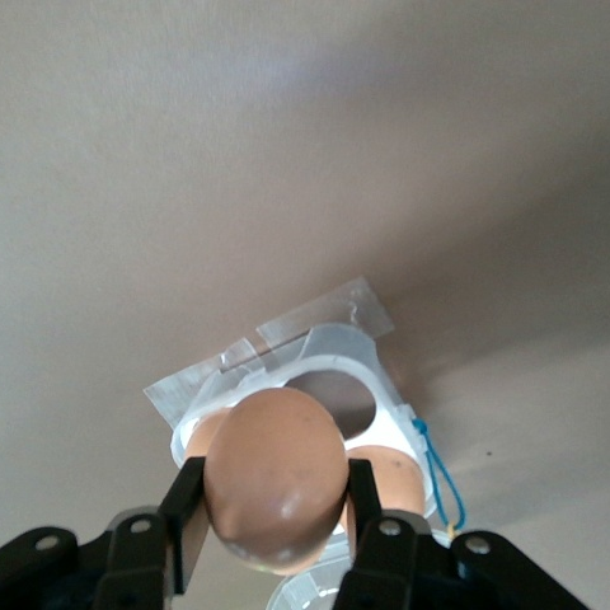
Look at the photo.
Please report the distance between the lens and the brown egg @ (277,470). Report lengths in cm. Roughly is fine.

That's 13 cm.

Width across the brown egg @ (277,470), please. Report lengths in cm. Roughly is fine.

Close to 4 cm.

